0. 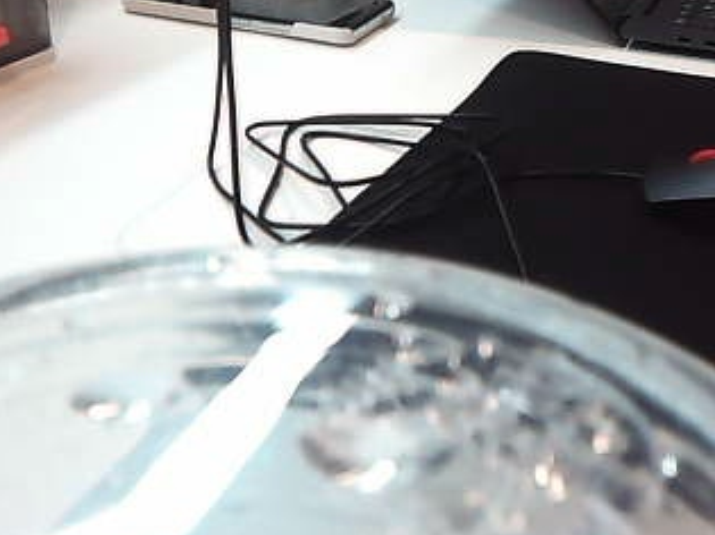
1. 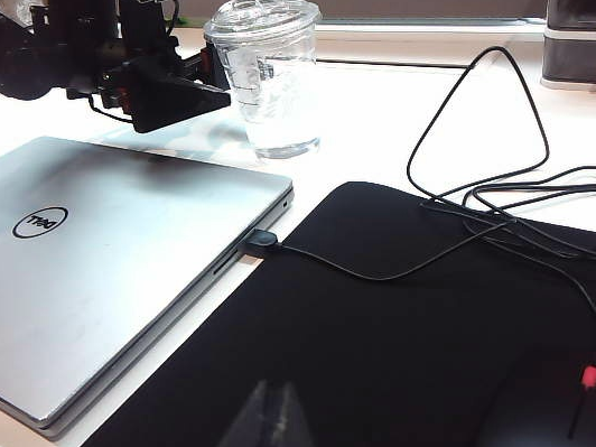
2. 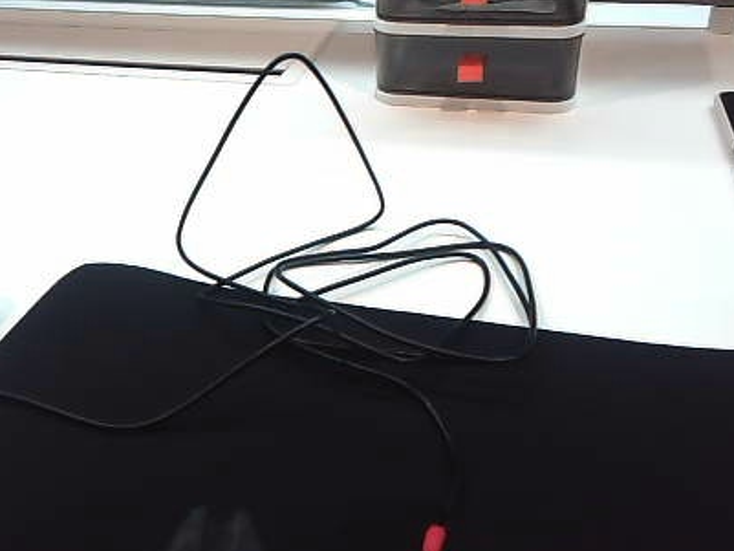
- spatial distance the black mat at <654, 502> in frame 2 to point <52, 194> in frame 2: 351 millimeters
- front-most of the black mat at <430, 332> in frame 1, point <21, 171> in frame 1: The black mat at <430, 332> in frame 1
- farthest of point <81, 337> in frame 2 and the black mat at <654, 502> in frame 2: Point <81, 337> in frame 2
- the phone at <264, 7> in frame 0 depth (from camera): 653 millimeters
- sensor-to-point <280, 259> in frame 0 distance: 385 millimeters
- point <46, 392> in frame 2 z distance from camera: 322 millimeters
